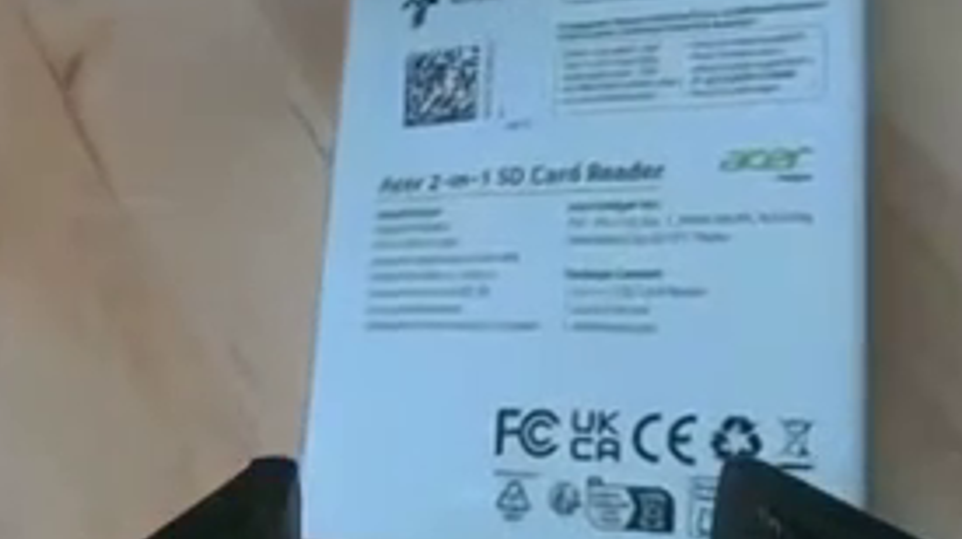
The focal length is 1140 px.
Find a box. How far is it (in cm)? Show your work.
Pixel: (592, 197)
Edge pixels: (330, 194), (869, 194)
Size in the image = 869 − 330 = 539 px
True size ≈ 8.2 cm
Depth = focal length × true size ÷ size in the image = 1140 × 8.2 ÷ 539 = 17.3 cm
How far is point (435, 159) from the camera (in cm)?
18.1
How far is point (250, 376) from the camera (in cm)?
20.3
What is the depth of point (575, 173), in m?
0.171
